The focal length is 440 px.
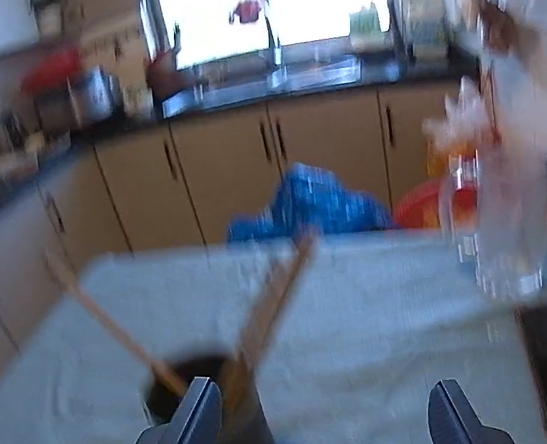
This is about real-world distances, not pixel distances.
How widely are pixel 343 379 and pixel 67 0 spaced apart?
2.298m

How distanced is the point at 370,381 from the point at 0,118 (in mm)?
1978

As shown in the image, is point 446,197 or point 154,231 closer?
point 446,197

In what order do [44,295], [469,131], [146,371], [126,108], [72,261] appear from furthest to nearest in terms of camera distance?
[126,108]
[72,261]
[44,295]
[469,131]
[146,371]

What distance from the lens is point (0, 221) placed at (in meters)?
1.168

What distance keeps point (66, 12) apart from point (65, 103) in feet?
2.514

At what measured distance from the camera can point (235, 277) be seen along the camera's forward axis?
0.597 meters

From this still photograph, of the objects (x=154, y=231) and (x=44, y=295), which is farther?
(x=154, y=231)

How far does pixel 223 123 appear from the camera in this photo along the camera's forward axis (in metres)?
1.525

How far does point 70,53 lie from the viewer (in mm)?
1885

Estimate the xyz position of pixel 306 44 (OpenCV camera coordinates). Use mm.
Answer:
(134, -817, 1912)

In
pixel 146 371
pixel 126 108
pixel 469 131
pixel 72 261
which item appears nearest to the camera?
pixel 146 371

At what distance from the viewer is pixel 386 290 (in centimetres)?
50.2

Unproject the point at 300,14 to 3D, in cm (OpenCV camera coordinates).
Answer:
(10.0, -97.3, 189.5)

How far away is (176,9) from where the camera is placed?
1.991m

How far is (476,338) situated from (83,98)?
1648mm

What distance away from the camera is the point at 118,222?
5.909ft

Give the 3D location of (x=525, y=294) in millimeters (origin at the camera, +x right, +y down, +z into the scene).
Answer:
(281, 77, 432)

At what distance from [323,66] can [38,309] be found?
138.8 cm

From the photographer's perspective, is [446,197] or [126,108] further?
[126,108]

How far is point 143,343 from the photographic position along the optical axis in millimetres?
508

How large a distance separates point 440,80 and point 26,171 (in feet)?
4.644

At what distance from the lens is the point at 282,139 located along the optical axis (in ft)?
4.969
